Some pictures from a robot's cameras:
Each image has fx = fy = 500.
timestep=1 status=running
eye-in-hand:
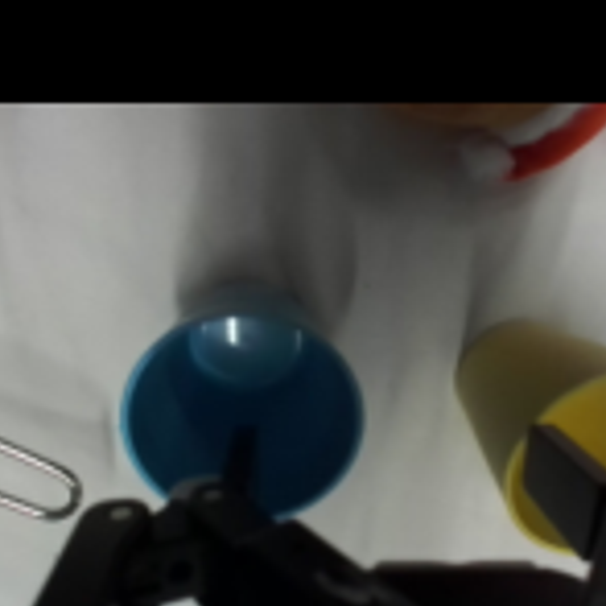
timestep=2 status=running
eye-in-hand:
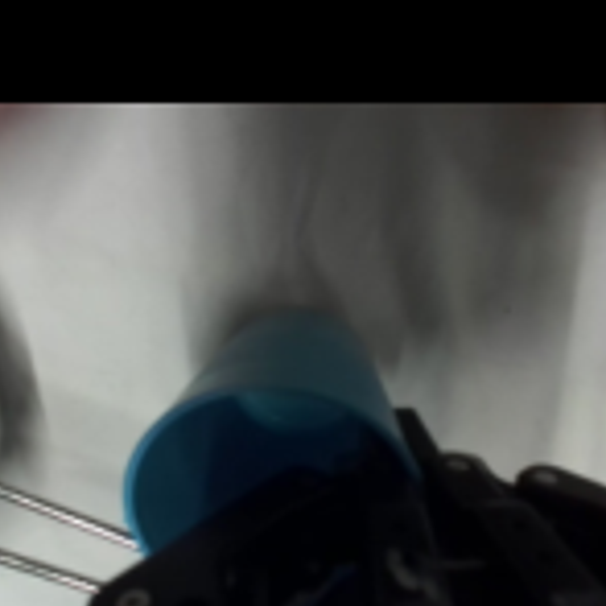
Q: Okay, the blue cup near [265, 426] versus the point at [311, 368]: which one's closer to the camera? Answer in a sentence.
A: Of the blue cup near [265, 426] and the point at [311, 368], nearest the camera position is the point at [311, 368].
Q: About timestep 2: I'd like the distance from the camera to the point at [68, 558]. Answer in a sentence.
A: The camera sees the point at [68, 558] at a depth of 22.5 cm.
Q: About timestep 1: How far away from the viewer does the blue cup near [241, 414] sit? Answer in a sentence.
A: The blue cup near [241, 414] is at a depth of 22.8 cm.
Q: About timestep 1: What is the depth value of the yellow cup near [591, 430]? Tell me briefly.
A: The depth of the yellow cup near [591, 430] is 22.8 cm.
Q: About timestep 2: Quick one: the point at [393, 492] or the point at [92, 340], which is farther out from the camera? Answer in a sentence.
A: Looking at the point at [92, 340] and the point at [393, 492], the one further back is the point at [92, 340].
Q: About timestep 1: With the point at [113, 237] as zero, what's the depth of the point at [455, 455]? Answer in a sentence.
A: From the camera, the point at [455, 455] is more distant than the point at [113, 237] by 3.7 cm.
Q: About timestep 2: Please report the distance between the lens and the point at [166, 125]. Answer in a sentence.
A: The point at [166, 125] has a depth from the camera of 18.4 cm.
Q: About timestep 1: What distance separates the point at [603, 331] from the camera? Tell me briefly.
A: The point at [603, 331] sits 24.8 cm from the camera.
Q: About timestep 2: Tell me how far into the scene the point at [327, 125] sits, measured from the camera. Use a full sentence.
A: The distance from the camera to the point at [327, 125] comes out to 18.3 cm.
